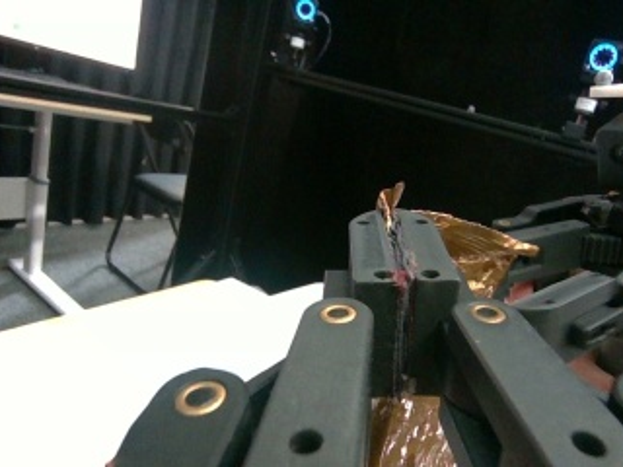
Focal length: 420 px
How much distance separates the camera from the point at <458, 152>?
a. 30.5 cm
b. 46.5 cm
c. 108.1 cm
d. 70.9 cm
c
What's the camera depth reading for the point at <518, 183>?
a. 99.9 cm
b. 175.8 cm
a
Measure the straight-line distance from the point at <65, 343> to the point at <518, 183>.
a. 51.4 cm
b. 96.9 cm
b
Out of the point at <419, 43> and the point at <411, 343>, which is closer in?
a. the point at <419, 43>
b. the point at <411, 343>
b
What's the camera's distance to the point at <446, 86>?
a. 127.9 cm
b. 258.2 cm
a
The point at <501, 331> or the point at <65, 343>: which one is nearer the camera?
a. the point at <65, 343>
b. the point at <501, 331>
b
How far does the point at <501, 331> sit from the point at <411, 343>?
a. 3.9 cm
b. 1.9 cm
b
